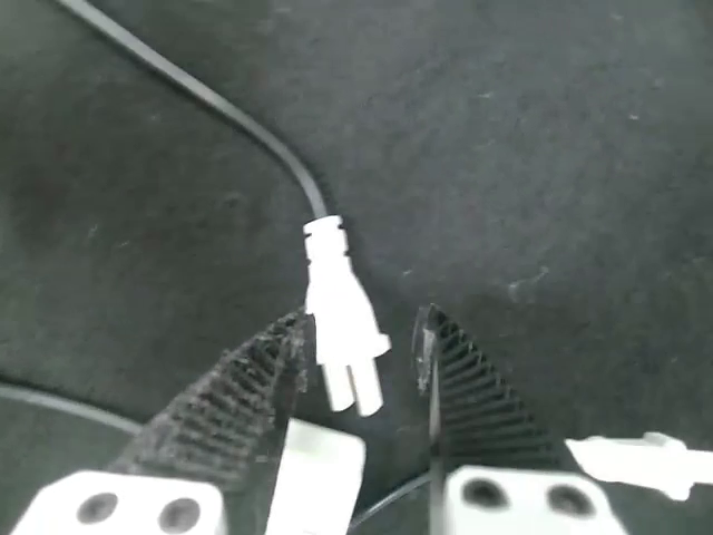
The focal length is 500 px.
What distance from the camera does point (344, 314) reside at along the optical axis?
0.139m

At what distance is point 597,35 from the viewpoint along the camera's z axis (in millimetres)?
130

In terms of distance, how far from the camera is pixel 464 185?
0.455 feet

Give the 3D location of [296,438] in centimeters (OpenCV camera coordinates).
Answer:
(-1.5, 5.2, 14.8)

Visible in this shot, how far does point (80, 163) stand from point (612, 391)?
165 millimetres

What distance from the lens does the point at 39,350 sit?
0.152m

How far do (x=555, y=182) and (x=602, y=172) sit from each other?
1.2 cm

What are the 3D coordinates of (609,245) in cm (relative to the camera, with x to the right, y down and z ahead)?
(7.2, -0.4, 14.1)

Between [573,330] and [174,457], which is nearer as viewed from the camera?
[174,457]

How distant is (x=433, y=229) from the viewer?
141 millimetres

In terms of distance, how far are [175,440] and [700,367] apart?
145 millimetres

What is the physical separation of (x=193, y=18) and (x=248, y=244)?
0.199ft

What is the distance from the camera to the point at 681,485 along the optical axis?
0.131 m

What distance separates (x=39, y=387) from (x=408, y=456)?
0.375 ft

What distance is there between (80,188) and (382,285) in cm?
8.9

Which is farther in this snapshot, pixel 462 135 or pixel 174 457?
pixel 462 135

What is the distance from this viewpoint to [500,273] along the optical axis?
5.64 inches

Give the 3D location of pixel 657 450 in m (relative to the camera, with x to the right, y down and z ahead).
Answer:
(0.081, 0.050, 0.133)

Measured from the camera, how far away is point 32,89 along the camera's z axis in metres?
0.137

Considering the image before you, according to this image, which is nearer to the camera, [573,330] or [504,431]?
[504,431]

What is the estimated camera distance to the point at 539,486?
7.7 centimetres
